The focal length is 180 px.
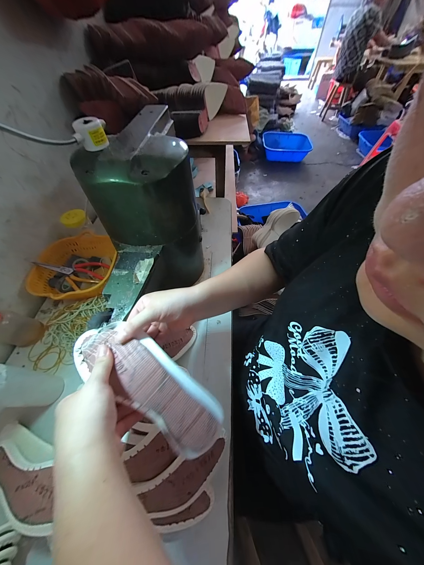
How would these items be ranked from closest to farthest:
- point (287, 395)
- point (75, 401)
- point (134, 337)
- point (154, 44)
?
point (75, 401), point (287, 395), point (134, 337), point (154, 44)

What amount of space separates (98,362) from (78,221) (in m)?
0.487

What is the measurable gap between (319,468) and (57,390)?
46.3cm

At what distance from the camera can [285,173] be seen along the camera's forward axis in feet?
6.684

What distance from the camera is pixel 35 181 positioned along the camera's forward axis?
0.492m

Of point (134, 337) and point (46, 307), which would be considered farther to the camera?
point (46, 307)

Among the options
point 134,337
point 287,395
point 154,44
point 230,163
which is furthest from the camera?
point 230,163

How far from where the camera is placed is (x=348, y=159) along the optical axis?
2042mm

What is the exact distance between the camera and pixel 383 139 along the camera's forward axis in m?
1.689

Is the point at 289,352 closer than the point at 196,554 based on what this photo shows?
Yes

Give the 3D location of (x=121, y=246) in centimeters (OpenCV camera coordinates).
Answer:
(-18.5, -7.3, 37.4)

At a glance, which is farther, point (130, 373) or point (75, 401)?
point (130, 373)

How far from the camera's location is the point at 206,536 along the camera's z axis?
272mm

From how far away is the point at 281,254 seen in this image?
329mm

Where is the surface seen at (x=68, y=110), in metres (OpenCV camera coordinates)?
(-0.451, -0.539, 0.574)

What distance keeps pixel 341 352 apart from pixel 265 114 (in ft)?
8.968

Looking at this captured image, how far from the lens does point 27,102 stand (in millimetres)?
466

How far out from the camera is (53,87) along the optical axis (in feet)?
1.761

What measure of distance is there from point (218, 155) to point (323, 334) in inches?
27.09

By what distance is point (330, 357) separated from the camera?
197 millimetres

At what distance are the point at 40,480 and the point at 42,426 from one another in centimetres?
9.8

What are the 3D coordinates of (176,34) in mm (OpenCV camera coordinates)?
(-117, -808, 597)

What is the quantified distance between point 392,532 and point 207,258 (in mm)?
552
